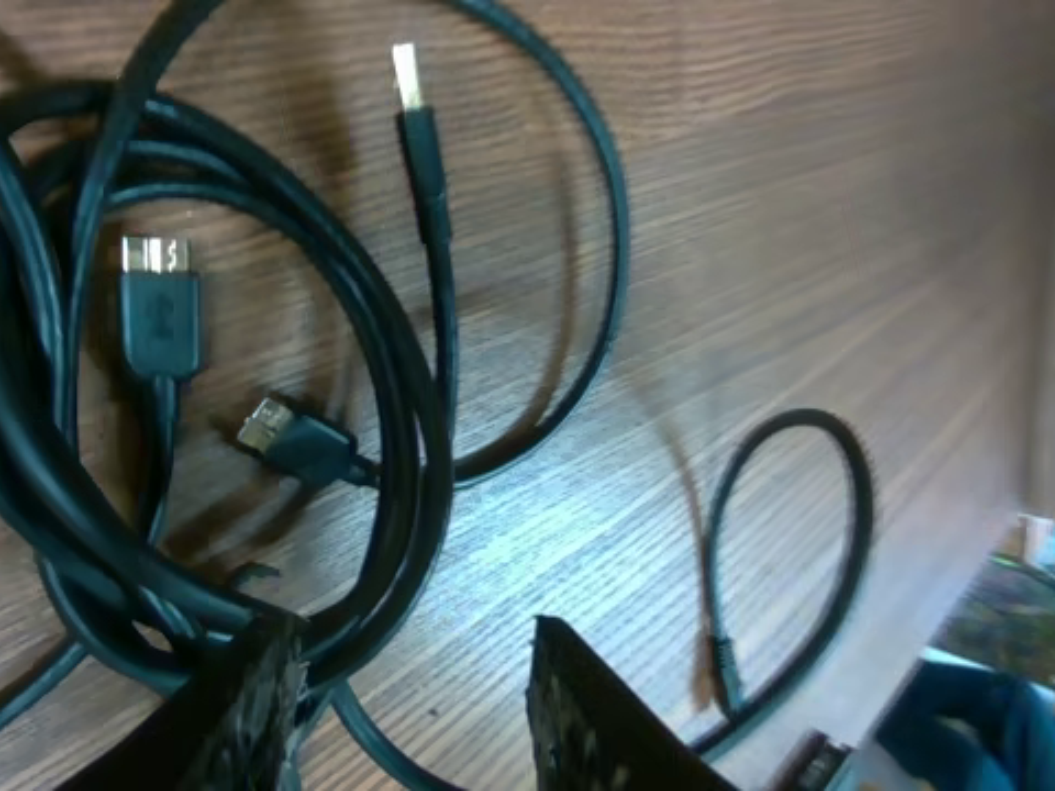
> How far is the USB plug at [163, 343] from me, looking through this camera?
approx. 0.138 m
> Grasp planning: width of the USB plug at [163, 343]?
approx. 0.014 m
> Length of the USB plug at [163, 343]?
approx. 0.027 m
